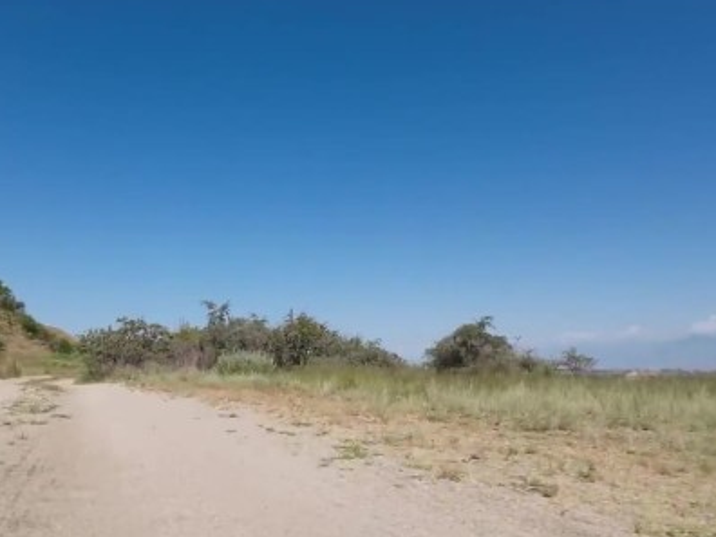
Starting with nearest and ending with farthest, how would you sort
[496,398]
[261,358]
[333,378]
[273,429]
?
[273,429] → [496,398] → [333,378] → [261,358]

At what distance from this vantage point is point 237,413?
15763 millimetres

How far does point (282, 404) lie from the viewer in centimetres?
1753

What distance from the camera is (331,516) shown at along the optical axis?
20.8 feet

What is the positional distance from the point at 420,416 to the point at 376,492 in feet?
24.2

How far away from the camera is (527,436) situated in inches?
471

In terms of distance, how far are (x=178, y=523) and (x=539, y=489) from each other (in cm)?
368

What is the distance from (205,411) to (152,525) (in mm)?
10640

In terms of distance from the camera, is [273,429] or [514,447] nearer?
[514,447]

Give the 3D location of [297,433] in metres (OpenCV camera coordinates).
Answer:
(-1.03, 2.72, 12.13)

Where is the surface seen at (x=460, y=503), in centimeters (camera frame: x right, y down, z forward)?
(93, 217, 693)

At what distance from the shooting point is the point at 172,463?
900 cm

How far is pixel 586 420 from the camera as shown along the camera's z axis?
45.3ft

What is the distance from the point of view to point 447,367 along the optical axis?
101ft

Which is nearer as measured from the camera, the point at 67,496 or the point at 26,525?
the point at 26,525

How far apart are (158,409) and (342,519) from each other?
11.9 m

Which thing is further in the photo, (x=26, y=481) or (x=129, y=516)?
(x=26, y=481)

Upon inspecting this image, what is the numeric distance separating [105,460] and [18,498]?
2.47 metres

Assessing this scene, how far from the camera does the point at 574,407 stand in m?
14.6

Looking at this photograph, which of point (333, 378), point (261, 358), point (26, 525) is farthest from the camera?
point (261, 358)

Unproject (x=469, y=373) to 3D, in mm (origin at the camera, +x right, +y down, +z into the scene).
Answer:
(3756, 3587, 25609)

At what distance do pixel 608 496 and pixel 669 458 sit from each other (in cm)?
299

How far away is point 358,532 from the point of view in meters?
5.82
